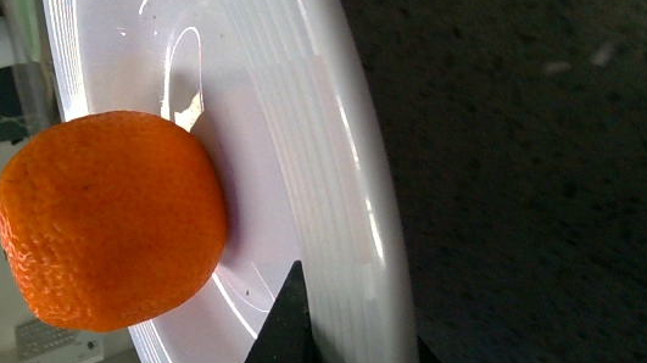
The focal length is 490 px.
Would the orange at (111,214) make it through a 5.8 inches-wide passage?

yes

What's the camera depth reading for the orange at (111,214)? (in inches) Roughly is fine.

5 inches

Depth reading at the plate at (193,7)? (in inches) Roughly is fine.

6 inches

